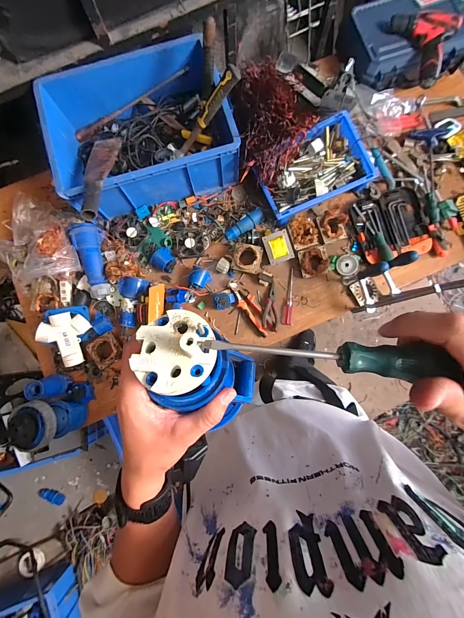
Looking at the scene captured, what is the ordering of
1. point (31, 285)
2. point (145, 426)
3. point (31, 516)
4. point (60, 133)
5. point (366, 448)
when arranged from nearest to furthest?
point (145, 426), point (366, 448), point (60, 133), point (31, 285), point (31, 516)

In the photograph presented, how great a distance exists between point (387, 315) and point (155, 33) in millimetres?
1580

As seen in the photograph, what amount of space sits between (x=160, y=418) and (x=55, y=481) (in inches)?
66.78

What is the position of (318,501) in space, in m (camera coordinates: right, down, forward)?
(0.085, 0.190, 0.275)

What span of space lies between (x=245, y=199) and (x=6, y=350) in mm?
1090

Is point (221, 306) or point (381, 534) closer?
point (381, 534)

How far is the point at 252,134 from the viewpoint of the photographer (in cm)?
71.5

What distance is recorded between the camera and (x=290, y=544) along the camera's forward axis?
0.230 metres

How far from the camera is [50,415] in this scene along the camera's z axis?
667 mm

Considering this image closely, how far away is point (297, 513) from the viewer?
265 mm

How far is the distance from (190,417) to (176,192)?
0.789m

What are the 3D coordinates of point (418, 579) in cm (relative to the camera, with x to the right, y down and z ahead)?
(12.8, 18.5, 19.1)

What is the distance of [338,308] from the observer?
0.859m

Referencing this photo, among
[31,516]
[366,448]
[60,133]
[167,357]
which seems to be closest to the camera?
[167,357]

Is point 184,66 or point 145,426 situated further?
point 184,66

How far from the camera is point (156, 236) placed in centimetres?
84.7

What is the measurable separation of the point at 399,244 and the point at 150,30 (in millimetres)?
955

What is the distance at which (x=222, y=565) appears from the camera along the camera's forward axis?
0.767ft

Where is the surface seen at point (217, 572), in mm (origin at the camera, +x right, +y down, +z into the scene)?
(-12, 217, 231)

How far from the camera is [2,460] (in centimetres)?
121.2

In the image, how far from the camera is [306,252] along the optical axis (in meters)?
0.824

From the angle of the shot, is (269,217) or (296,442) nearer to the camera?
(296,442)

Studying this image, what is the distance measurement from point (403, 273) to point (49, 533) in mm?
1999
